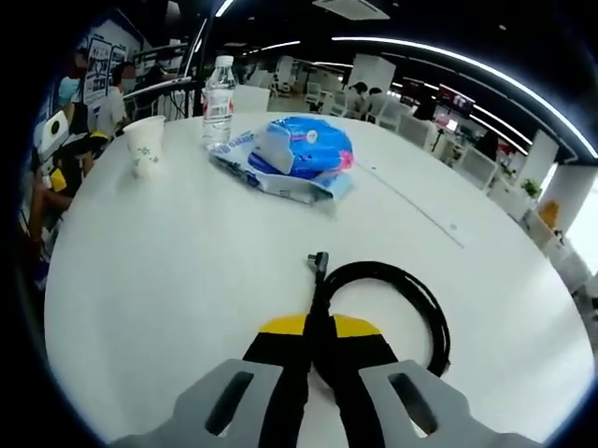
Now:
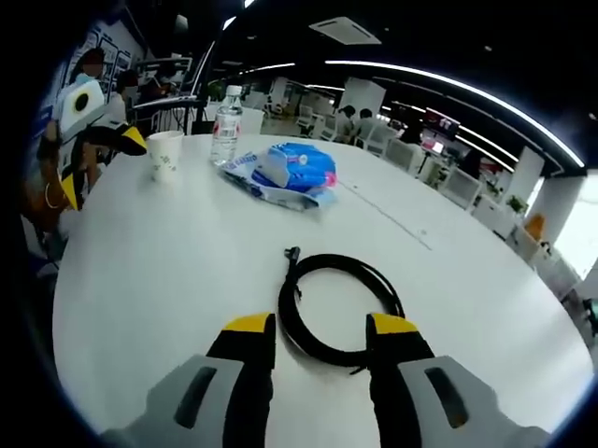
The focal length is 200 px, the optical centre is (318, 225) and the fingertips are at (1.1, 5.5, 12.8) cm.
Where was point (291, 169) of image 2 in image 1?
[295, 150]
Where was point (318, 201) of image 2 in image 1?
[331, 190]
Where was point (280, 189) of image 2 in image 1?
[283, 177]
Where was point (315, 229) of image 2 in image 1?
[328, 225]
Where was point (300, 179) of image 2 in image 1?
[308, 162]
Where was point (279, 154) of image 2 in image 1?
[281, 131]
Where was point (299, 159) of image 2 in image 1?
[306, 136]
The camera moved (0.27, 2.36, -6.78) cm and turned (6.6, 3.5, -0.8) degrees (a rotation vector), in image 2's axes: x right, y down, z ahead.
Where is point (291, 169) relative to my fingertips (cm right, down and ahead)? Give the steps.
Match in image 1: (295, 150)
Lens distortion: small
Corrected for the turn = (295, 150) rotated by (-6.6, -3.5, 0.8) degrees = (284, 174)
Shift in x = 284 - 291 = -7 px, too small to triangulate
Depth ~ 31.2 cm
Right of the camera ~ -4.5 cm
Down from the camera ~ -9.2 cm
Offset = (right, down, depth) - fingertips = (-4.5, -9.2, 31.2) - (1.1, 5.5, 12.8) = (-5.6, -14.7, 18.4) cm
Is that point where the fingertips would close? no
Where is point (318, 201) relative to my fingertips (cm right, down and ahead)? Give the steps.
Match in image 1: (331, 190)
Lens distortion: small
Corrected for the turn = (331, 190) rotated by (-6.6, -3.5, 0.8) degrees = (319, 214)
Shift in y = 214 - 201 = 13 px
Pixels from centre = 214 - 225 = -11 px
Depth = (focal length * move down - pixels from centre * move ahead) / shift = (200 * 2.36 - (-11) * (-6.78)) / 13 = (472 - 74.58) / 13 = 397.42 / 13 = 30.6 cm
Right of the camera ~ -0.1 cm
Down from the camera ~ -3.8 cm
Offset = (right, down, depth) - fingertips = (-0.1, -3.8, 30.6) - (1.1, 5.5, 12.8) = (-1.2, -9.3, 17.8) cm
Is that point where the fingertips would close? no
